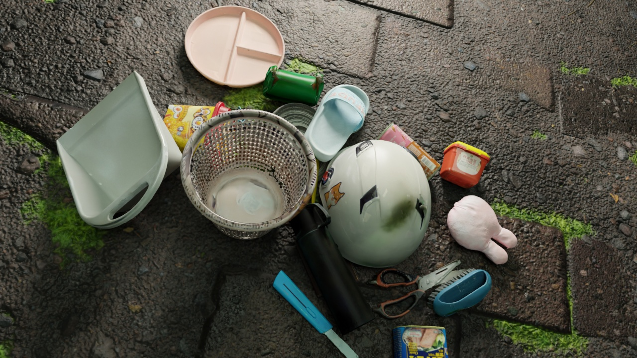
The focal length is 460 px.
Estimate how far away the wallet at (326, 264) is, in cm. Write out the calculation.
Opposite edges: (310, 231), (346, 305)
Real span across the line of sight ≈ 16.4 cm
Span in pixels = √((346 − 310)² + (305 − 231)²) = 82 px
Depth = focal length × real span / span in pixels = 460 × 16.4 / 82 = 92.0 cm
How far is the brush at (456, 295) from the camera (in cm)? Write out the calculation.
Opposite edges: (434, 312), (487, 272)
Real span across the line of sight ≈ 13.1 cm
Span in pixels = √((487 − 434)² + (312 − 272)²) = 66 px
Depth = focal length × real span / span in pixels = 460 × 13.1 / 66 = 91.3 cm
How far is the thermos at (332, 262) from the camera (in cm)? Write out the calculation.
Opposite edges: (303, 209), (357, 328)
Real span across the line of sight ≈ 24.4 cm
Span in pixels = √((357 − 303)² + (328 − 209)²) = 131 px
Depth = focal length × real span / span in pixels = 460 × 24.4 / 131 = 85.7 cm
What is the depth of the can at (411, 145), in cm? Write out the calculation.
Opposite edges: (385, 129), (437, 171)
Real span across the line of sight ≈ 15.1 cm
Span in pixels = √((437 − 385)² + (171 − 129)²) = 67 px
Depth = focal length × real span / span in pixels = 460 × 15.1 / 67 = 103.7 cm
